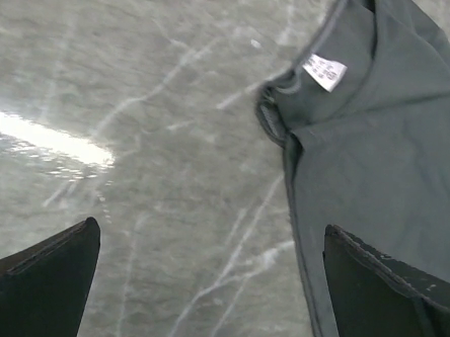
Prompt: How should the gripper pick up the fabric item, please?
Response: Please pinch a raised fold of the cloth gently and lift it slowly so that it doesn't snag or slip.

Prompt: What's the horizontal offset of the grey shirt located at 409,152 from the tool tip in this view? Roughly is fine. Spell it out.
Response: right: one hundred seventy-three millimetres

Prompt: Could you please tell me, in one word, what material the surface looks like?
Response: Marble

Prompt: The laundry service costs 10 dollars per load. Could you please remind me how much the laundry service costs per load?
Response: 10 dollars per load

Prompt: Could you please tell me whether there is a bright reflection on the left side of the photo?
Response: Yes, there is a bright reflection on the shiny surface at the left.

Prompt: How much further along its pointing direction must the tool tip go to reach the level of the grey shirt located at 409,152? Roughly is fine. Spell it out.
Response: one hundred seventy-five millimetres

